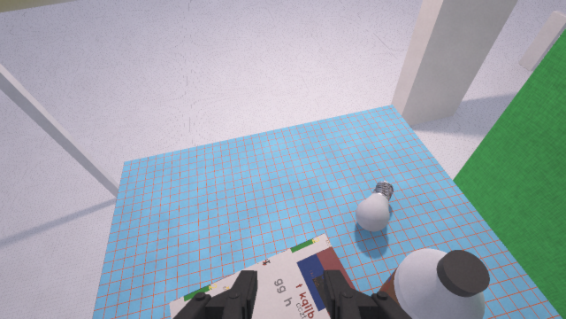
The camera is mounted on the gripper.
| camera-to-bottle at (439, 284) distance | 0.2 m |
| lens-to-bulb at (375, 208) distance | 0.4 m |
| estimated depth of the point at (464, 119) | 1.7 m |
| the point at (18, 112) z distance from camera | 2.1 m |
| depth reading for the point at (179, 128) | 1.8 m |
| 3D distance between the bottle at (439, 284) and the point at (464, 119) | 1.8 m |
| the point at (375, 221) distance from the point at (462, 79) | 1.5 m |
